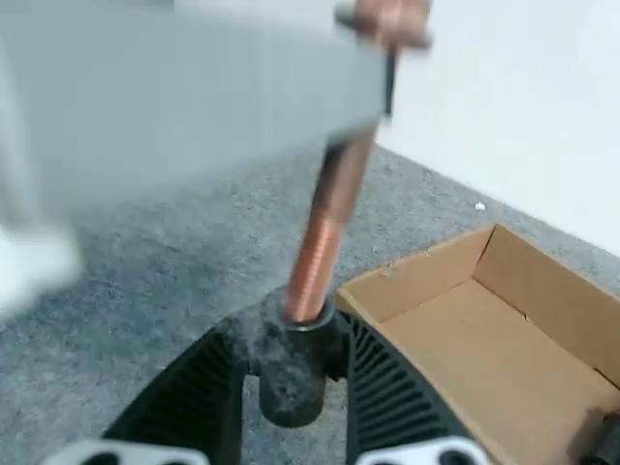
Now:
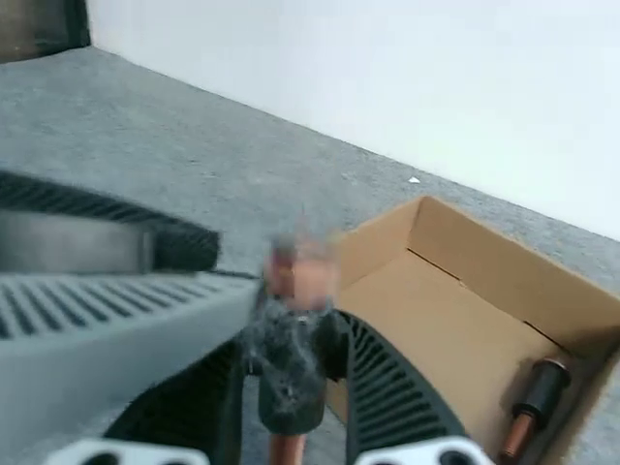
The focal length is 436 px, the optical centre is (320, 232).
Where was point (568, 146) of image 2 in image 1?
out of view
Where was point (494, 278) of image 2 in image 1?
[566, 319]
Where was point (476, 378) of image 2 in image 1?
[540, 422]
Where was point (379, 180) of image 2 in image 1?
[443, 202]
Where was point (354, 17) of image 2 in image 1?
[434, 37]
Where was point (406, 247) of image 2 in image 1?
[472, 276]
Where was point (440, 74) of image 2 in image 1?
[519, 100]
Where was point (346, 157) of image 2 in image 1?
[410, 175]
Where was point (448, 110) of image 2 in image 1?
[523, 138]
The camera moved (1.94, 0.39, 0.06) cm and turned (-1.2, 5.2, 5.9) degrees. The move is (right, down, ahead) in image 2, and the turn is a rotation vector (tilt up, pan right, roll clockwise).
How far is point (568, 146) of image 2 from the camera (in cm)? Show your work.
In image 1: out of view, so can't triangulate
Estimated depth ≈ 38.8 cm
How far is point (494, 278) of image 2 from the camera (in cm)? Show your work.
In image 1: (566, 319)
Lens distortion: small
Corrected for the turn = (566, 319) rotated by (1.2, -5.2, -5.9) degrees = (522, 283)
Parallax in x = 522 - 494 = 28 px
Pixels from centre = 522 - 320 = 202 px
Depth = (focal length · move right - pixels from centre · move ahead) / parallax = (436 · 1.94 - 202 · 0.06) / 28 = (845.84 - 12.12) / 28 = 833.72 / 28 = 29.8 cm
